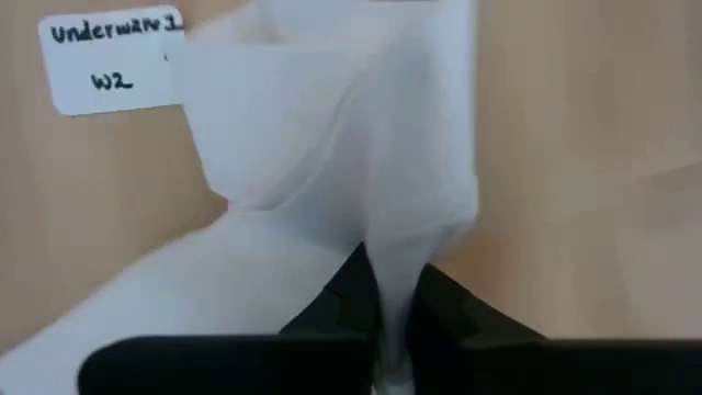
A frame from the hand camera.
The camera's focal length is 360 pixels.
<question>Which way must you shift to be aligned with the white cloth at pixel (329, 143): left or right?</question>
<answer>Left</answer>
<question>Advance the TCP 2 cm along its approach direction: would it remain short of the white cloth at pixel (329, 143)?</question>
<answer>Yep</answer>
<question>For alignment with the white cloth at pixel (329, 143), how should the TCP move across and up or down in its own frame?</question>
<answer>Left: 1.9 cm; up: 2.8 cm</answer>
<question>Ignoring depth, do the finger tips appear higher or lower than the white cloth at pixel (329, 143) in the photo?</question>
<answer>Lower</answer>
